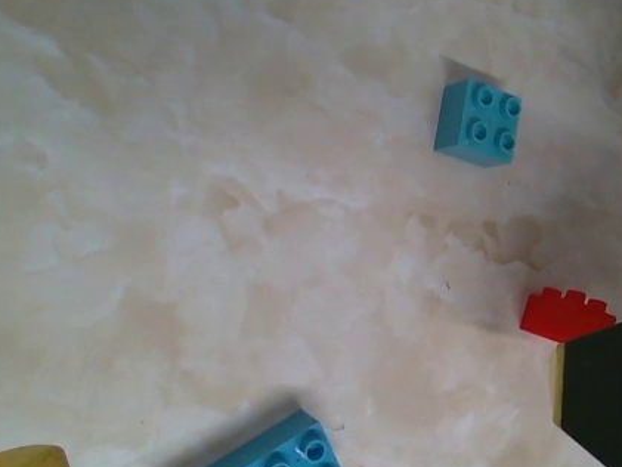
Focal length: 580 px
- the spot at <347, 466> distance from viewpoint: 254 mm
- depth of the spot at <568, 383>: 224 mm
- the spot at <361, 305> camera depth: 257 mm
